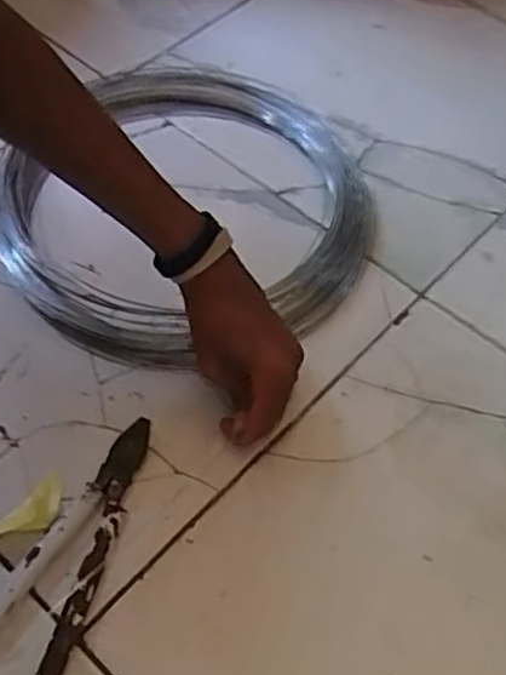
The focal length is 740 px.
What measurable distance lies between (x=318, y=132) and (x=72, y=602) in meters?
0.49

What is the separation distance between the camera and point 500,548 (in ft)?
1.72

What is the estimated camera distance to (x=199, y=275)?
0.51m

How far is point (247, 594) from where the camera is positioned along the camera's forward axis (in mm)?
501

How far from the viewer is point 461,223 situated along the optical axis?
0.70 metres

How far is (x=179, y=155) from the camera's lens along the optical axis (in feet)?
2.37

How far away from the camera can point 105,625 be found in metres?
0.48

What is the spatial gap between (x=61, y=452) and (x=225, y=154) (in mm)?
347

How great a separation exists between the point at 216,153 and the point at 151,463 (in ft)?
1.10

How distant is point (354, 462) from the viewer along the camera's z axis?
1.815 ft

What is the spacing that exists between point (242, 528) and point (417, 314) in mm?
246

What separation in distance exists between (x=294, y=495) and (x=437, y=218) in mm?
316

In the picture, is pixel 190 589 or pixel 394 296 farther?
pixel 394 296

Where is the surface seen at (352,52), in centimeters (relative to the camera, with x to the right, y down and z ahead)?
(10.5, -29.9, 79.9)

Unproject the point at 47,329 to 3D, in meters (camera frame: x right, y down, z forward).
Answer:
(-0.169, -0.007, 0.600)

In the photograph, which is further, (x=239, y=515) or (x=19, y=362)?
(x=19, y=362)

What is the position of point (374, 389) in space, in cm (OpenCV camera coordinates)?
(9.6, 4.2, 58.9)

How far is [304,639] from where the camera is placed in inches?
19.13

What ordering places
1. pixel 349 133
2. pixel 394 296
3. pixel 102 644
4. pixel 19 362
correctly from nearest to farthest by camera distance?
pixel 102 644 → pixel 19 362 → pixel 394 296 → pixel 349 133

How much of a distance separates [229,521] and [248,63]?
0.49 meters

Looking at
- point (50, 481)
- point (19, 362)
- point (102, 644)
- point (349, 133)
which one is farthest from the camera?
point (349, 133)

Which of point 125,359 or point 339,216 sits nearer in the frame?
point 125,359

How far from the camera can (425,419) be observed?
581mm
